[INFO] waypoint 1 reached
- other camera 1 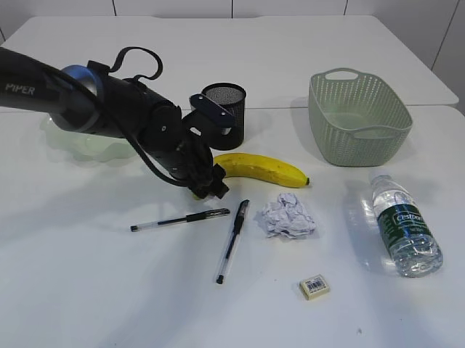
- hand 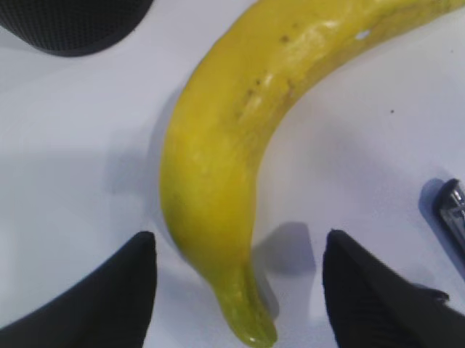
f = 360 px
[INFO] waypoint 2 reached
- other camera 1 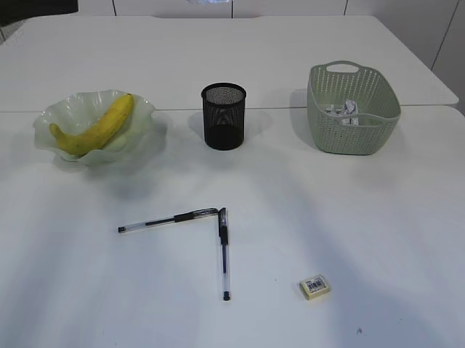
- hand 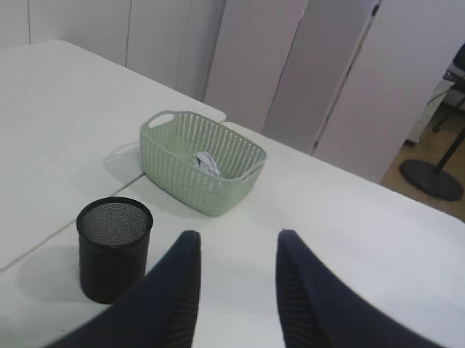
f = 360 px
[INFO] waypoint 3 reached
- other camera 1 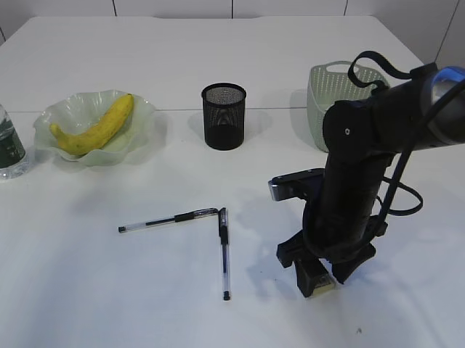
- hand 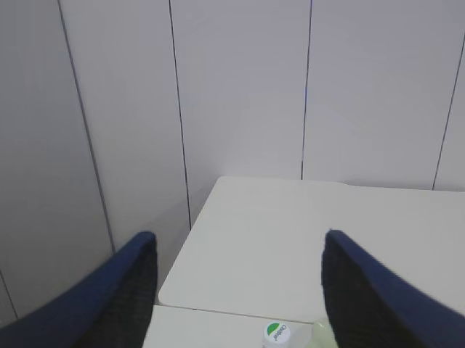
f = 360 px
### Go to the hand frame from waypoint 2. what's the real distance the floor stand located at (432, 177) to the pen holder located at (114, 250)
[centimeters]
234.8

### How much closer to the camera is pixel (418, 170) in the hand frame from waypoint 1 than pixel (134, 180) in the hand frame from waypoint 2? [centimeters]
49.9

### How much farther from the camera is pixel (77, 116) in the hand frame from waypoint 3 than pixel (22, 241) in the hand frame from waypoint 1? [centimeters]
101.2

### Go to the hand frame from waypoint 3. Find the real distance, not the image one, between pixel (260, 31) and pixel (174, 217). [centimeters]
71.6

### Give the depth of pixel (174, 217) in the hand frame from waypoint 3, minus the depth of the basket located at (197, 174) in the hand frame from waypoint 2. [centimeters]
76.8

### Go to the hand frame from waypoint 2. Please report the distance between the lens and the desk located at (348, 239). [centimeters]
63.5

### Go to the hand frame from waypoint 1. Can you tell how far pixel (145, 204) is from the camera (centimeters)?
14.9

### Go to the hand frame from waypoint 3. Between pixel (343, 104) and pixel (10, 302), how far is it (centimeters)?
108.9

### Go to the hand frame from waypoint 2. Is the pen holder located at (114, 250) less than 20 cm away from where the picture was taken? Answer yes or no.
no

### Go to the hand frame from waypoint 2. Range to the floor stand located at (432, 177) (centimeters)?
227.9

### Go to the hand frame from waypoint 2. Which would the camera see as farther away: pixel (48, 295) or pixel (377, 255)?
pixel (377, 255)

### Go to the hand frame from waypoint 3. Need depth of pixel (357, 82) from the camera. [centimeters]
102.0

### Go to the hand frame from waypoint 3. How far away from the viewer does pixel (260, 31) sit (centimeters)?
100.4

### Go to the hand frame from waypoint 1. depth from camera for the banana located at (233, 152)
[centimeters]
11.1

